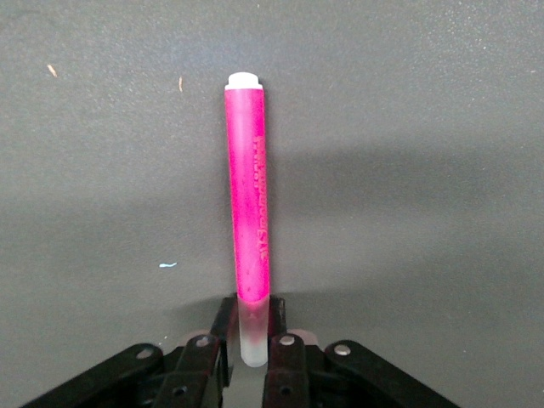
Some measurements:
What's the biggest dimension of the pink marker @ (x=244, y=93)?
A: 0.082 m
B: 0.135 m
B
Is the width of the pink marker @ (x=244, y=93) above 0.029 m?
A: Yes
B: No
B
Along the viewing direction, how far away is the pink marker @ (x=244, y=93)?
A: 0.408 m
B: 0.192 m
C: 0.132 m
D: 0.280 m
C
